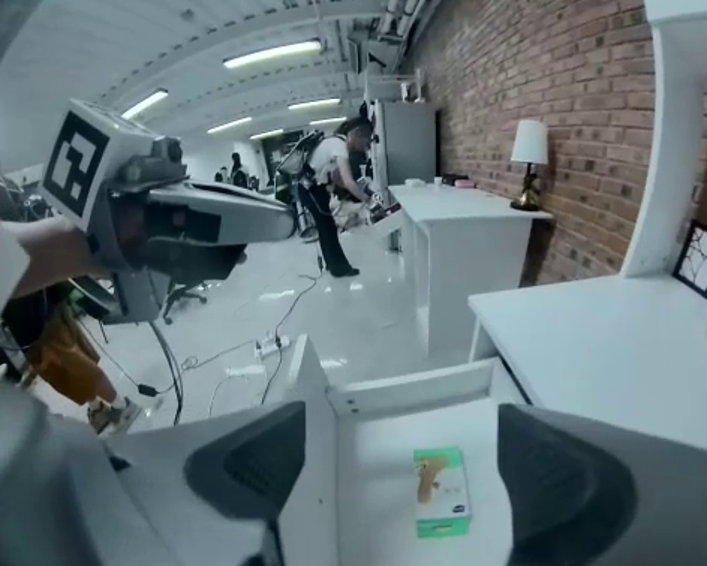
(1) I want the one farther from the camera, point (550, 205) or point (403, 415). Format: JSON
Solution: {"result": "point (550, 205)"}
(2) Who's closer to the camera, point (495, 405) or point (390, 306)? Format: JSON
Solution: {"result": "point (495, 405)"}
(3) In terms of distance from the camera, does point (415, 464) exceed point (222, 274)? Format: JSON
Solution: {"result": true}
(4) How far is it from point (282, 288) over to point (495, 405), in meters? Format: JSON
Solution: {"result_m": 2.071}
